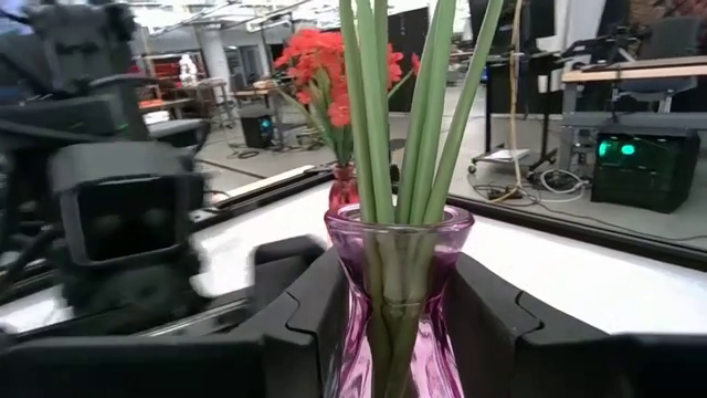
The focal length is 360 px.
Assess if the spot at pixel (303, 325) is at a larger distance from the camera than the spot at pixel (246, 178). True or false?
False.
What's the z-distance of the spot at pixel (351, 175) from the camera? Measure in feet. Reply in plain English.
Measured from the camera, the spot at pixel (351, 175) is 2 ft away.
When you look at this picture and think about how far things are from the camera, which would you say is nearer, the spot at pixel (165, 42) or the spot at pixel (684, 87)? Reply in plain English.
Comparing the spot at pixel (165, 42) and the spot at pixel (684, 87), the smaller distance from the camera belongs to the spot at pixel (684, 87).
